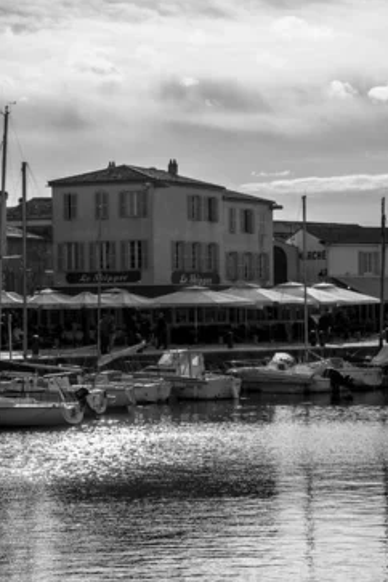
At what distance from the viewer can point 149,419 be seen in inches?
2195

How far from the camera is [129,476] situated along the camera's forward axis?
3878 centimetres

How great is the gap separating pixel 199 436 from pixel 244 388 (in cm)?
1824

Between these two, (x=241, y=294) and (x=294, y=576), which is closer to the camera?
(x=294, y=576)

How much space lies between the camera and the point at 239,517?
3139 cm

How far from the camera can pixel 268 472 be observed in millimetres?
39604

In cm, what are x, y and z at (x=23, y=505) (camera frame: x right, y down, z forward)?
(-420, 529, 3371)

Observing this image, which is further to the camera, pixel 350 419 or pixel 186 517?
pixel 350 419

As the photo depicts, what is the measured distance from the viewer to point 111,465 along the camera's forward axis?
41134 millimetres

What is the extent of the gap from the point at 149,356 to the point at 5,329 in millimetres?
9516

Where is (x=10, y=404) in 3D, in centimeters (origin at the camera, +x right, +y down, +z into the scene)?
(-691, 428, 5142)

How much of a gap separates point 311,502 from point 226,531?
4.62m

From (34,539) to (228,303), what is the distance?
46418mm

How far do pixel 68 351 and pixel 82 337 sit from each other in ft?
21.8

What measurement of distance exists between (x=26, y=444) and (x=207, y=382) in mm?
17838

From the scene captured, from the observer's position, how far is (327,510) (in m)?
32.2

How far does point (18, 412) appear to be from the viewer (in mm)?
51296

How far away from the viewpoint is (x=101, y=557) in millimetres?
26991

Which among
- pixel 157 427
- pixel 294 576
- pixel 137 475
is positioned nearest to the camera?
pixel 294 576

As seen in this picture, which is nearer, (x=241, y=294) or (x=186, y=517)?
(x=186, y=517)

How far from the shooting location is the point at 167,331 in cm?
7489

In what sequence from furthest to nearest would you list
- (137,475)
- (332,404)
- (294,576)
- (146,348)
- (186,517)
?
(146,348), (332,404), (137,475), (186,517), (294,576)

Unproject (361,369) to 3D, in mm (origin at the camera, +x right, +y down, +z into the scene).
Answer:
(8466, 3971, 68748)
